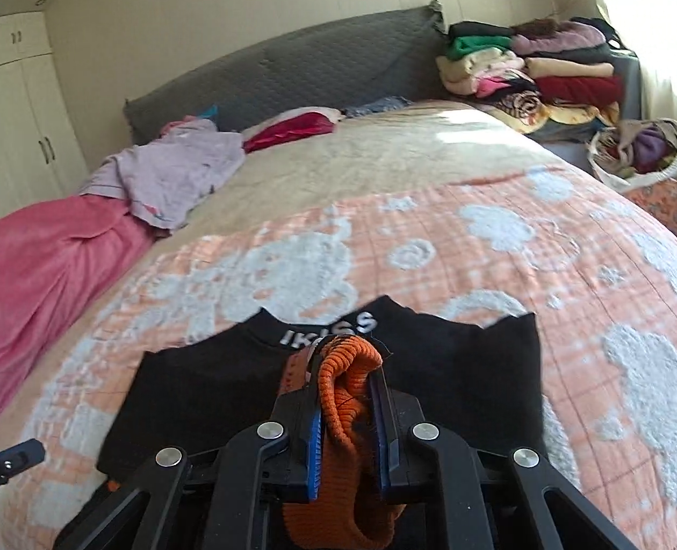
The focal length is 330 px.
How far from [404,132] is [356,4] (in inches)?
54.19

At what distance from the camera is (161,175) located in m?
0.88

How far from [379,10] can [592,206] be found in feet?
6.50

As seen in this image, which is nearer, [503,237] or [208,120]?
[503,237]

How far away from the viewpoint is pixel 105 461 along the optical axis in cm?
21.3

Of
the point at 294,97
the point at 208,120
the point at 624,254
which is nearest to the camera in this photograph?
the point at 624,254

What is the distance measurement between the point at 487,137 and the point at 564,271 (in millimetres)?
632

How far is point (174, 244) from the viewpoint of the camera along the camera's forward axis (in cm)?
70.8

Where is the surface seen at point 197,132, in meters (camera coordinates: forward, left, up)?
(1.420, 0.698, 0.706)

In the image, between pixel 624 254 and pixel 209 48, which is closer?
pixel 624 254

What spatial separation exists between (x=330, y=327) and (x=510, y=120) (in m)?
1.37

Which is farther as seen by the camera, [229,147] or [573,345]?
[229,147]

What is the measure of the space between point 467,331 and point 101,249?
30.11 inches

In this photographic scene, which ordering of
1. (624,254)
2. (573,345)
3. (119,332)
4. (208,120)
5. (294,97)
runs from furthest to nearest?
(294,97) > (208,120) > (119,332) > (624,254) > (573,345)

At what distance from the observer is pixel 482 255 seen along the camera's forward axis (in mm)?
369

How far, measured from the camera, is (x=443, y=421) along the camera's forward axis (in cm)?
20.5

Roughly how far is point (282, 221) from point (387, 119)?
36.73 inches

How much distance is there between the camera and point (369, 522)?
79 millimetres

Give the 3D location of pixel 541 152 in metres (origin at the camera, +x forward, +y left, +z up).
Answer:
(0.629, -0.471, 0.290)

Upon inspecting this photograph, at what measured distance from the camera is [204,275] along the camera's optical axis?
0.51 metres

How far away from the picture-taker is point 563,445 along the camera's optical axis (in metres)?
0.16

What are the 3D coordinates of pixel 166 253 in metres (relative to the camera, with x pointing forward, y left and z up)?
(0.670, 0.385, 0.050)

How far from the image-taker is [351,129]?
1280 mm
